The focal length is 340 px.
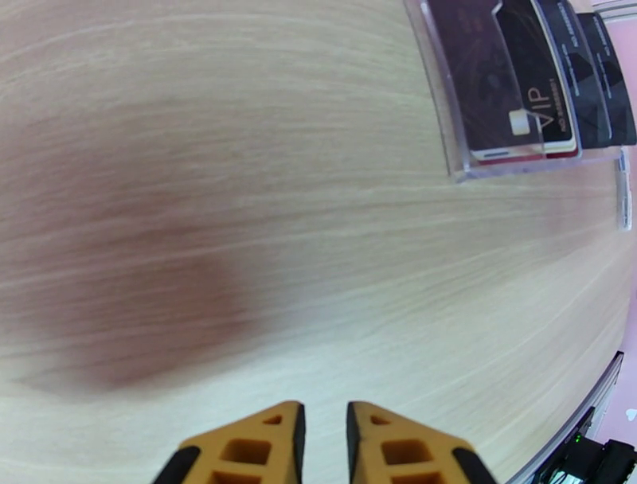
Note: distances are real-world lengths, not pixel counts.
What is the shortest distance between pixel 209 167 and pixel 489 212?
0.14 m

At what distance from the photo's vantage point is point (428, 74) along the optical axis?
0.14 m

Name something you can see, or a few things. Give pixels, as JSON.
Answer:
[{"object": "clear slotted stand", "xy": [459, 163]}]

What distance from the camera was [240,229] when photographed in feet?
0.37

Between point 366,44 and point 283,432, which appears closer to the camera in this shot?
point 283,432

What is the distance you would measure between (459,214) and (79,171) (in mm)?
163

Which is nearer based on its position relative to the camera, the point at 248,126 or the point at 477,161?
the point at 248,126

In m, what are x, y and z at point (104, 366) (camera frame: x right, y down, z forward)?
(-0.077, 0.042, 0.094)

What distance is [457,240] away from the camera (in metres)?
0.15

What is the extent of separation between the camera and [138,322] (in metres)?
0.10

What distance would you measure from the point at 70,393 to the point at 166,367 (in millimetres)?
45

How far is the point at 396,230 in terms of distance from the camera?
138mm

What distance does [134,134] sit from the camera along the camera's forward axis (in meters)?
0.09

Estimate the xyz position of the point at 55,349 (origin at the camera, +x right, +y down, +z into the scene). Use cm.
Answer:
(-9.6, 3.6, 8.5)

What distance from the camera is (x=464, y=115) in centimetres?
14.1

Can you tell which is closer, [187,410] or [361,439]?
[361,439]

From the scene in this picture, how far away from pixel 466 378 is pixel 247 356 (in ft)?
0.43

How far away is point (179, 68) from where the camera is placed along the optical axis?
0.10m
